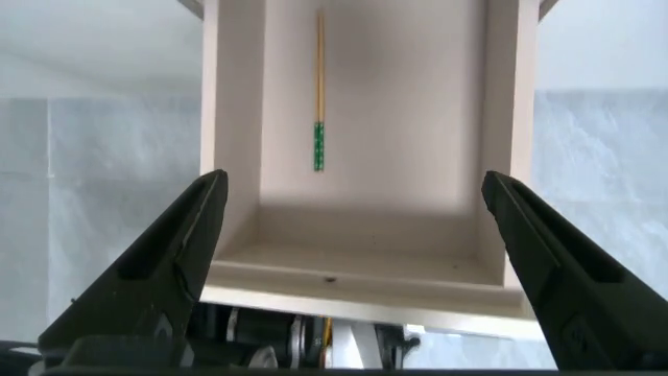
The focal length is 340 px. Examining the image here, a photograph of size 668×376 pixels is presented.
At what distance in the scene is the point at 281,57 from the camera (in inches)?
19.23

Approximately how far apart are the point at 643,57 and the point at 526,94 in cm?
30.4

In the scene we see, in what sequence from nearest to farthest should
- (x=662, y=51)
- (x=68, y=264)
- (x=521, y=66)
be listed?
(x=521, y=66), (x=662, y=51), (x=68, y=264)

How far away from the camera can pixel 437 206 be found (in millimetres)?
474

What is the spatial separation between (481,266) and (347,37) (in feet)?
1.152

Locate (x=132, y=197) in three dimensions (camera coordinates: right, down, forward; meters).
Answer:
(-0.580, 0.030, 0.971)

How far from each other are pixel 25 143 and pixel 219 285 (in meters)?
0.979

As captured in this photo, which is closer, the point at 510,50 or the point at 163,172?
the point at 510,50

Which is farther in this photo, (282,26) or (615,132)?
(615,132)

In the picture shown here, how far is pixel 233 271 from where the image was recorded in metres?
0.382

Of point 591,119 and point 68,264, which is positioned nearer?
point 591,119

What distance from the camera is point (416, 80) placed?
46.1 centimetres

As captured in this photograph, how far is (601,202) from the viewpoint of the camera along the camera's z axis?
0.722 m

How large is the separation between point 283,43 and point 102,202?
83.2 cm

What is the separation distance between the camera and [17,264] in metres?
0.975

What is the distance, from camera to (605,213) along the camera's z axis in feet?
2.374

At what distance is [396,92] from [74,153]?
100.4 centimetres

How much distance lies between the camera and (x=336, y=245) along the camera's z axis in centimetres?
50.5

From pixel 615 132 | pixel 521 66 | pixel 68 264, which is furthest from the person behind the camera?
pixel 68 264

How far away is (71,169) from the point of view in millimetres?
1003

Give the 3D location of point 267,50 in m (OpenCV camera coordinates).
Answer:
(-0.095, -0.198, 0.488)

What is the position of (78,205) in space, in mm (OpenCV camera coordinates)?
(-766, 53, 1011)

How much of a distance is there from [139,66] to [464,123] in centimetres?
53.1
